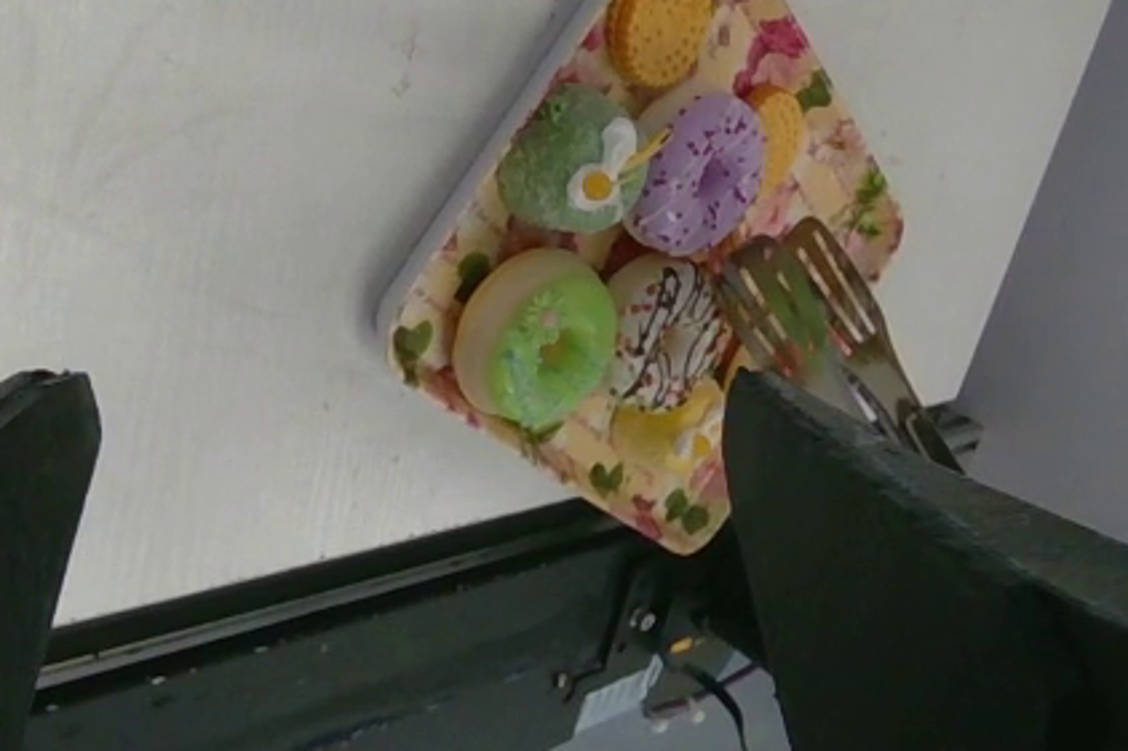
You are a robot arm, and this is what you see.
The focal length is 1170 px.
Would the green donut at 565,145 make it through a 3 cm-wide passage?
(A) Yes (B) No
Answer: (B)
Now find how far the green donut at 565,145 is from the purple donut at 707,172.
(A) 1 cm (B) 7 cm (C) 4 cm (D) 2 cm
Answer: (B)
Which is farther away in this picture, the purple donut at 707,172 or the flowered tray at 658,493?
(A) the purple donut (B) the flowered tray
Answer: (B)
